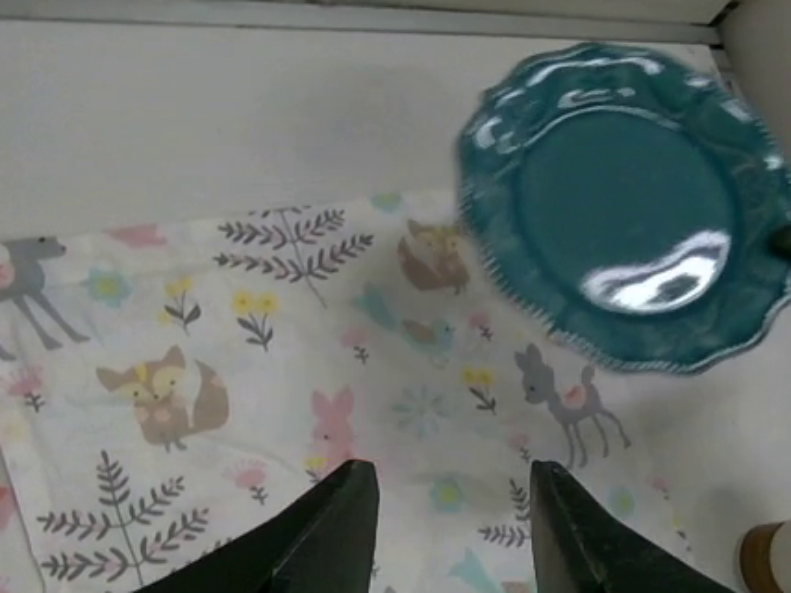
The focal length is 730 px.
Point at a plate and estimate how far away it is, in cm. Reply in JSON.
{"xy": [627, 189], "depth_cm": 40.5}
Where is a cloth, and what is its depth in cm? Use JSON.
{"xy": [173, 375], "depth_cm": 43.1}
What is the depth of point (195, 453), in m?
0.42
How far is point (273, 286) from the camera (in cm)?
47.3
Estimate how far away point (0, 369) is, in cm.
38.9
